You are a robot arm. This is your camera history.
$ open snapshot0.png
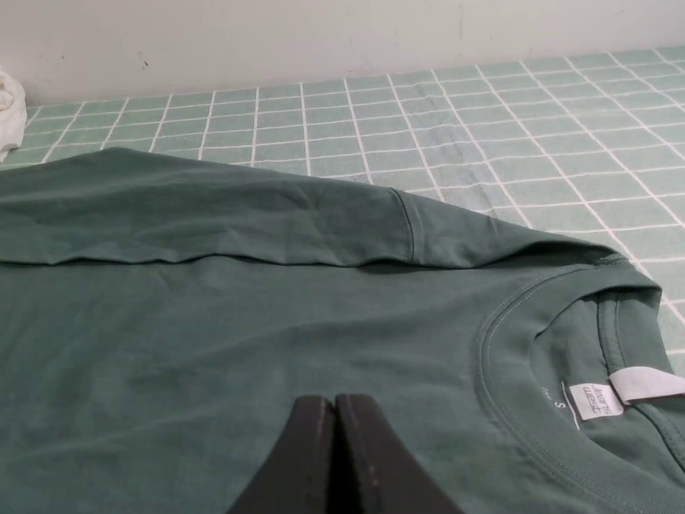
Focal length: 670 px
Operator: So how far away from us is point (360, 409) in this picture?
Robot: 4.2 in
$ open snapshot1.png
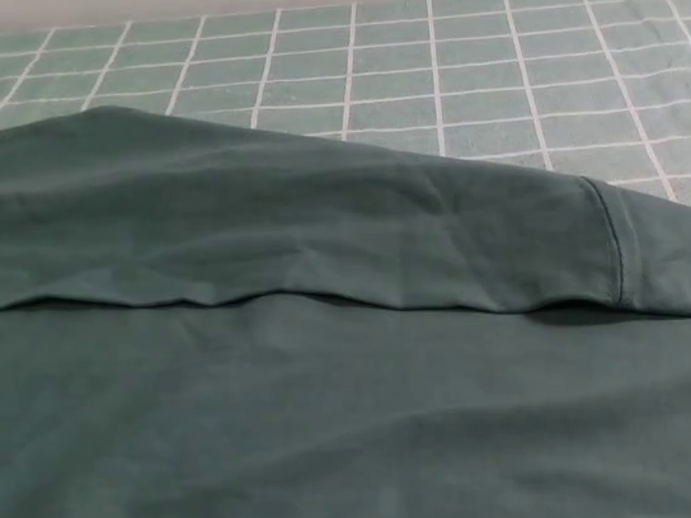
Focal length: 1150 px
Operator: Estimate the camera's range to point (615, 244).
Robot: 16.6 in
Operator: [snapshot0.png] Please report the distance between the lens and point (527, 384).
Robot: 13.0 in
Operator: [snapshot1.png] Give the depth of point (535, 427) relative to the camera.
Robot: 14.3 in
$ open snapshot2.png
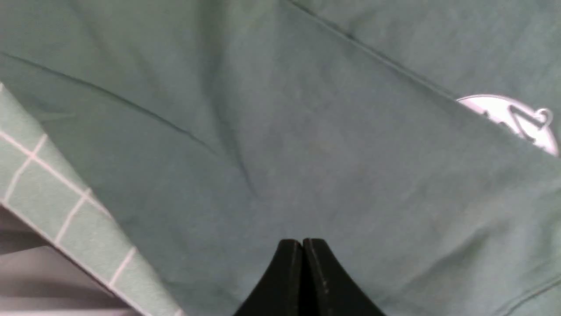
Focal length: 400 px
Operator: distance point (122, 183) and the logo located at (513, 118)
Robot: 9.6 in
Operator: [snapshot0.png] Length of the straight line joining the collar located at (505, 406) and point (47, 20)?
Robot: 24.5 in
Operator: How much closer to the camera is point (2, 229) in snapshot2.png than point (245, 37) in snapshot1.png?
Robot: 9.8 in
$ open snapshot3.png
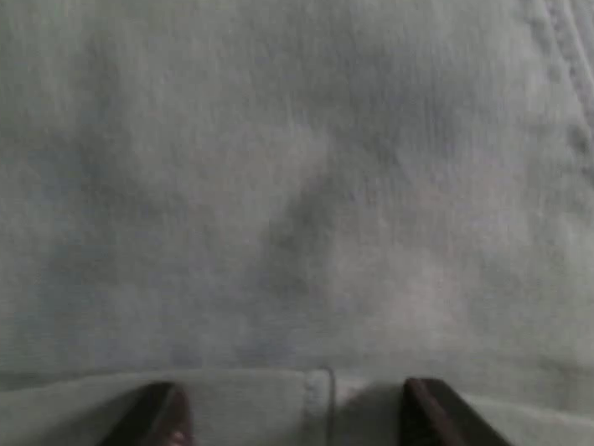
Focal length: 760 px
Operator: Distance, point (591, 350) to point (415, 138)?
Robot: 1.9 in
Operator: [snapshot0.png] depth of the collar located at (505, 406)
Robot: 12.5 in
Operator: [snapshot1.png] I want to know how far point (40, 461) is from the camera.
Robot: 15.0 in
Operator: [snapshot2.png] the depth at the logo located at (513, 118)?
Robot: 9.0 in
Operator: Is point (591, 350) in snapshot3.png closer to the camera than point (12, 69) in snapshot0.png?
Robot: yes
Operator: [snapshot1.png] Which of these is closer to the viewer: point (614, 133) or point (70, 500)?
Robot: point (70, 500)
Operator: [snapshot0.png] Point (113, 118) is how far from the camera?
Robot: 27.0 in
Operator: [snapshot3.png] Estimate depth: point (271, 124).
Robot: 4.5 in
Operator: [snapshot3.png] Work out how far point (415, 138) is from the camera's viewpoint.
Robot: 4.7 in
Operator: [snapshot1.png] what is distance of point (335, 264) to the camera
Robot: 18.2 in
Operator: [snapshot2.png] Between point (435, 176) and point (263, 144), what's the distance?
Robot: 4.1 in
